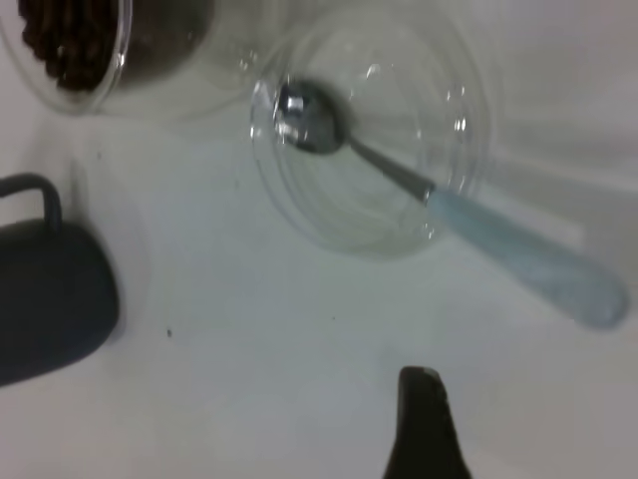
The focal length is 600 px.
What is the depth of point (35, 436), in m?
0.56
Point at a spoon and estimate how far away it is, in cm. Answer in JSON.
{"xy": [311, 119], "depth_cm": 22.6}
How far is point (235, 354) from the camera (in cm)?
31.1
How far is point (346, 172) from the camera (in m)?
0.23
